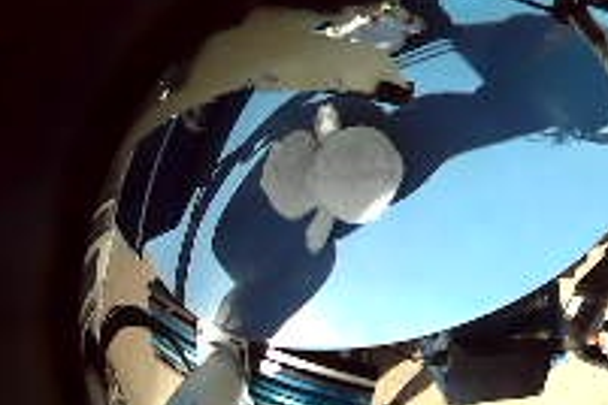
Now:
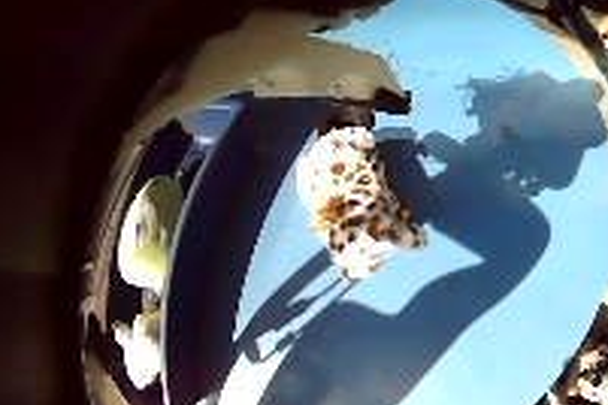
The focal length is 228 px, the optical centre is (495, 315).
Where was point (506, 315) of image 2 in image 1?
[518, 148]
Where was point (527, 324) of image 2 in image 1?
[545, 170]
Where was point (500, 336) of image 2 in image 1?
[507, 171]
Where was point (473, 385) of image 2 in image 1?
[462, 224]
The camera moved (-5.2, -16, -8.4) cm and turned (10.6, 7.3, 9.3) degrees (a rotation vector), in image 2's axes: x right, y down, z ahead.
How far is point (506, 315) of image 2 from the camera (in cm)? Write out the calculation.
Match in image 1: (518, 148)
Lens distortion: too large to triangulate
Depth by eye: about 36.1 cm
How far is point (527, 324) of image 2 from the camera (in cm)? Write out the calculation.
Match in image 1: (545, 170)
Lens distortion: too large to triangulate
Depth by eye: about 38.4 cm
